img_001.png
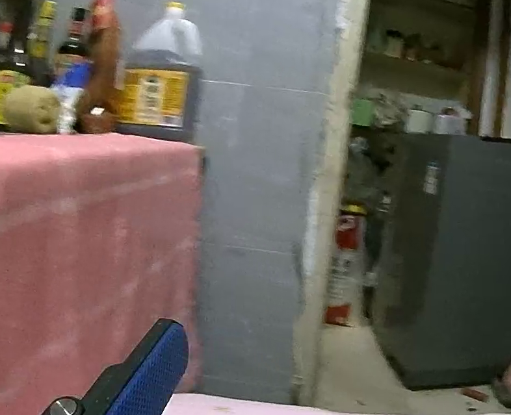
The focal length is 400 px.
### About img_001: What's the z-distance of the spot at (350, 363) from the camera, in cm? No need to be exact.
Roughly 135 cm.

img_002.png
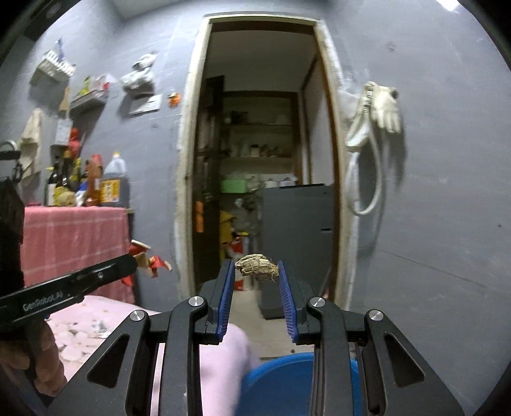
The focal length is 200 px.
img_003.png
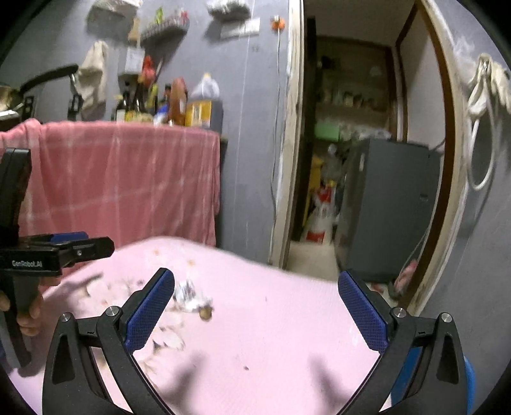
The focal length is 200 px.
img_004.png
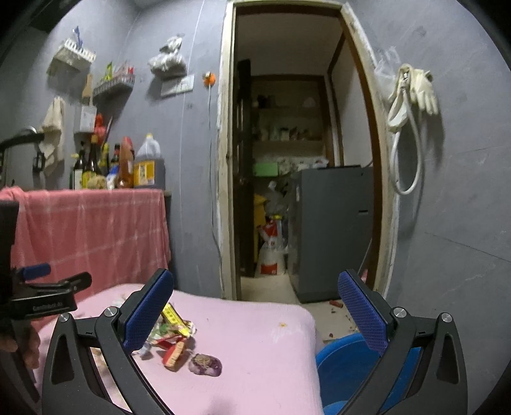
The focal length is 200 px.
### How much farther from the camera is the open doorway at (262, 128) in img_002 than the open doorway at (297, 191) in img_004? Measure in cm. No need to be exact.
85 cm.

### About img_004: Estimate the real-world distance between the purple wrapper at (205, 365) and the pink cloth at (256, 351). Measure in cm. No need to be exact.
Roughly 7 cm.

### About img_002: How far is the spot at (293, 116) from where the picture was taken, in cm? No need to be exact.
Roughly 196 cm.

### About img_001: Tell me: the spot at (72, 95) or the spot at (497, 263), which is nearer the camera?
The spot at (72, 95).

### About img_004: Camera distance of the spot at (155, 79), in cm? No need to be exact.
Roughly 73 cm.

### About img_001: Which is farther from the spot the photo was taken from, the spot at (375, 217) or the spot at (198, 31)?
The spot at (375, 217).

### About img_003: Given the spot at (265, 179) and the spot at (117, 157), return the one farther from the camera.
The spot at (265, 179).

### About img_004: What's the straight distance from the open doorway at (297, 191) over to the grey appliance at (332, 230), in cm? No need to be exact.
Roughly 32 cm.

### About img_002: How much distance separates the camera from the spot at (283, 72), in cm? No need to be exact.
Roughly 162 cm.

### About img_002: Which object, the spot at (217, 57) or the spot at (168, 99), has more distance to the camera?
The spot at (217, 57).

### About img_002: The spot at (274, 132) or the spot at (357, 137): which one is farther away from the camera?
The spot at (274, 132).

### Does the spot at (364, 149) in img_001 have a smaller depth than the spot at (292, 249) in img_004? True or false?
False.

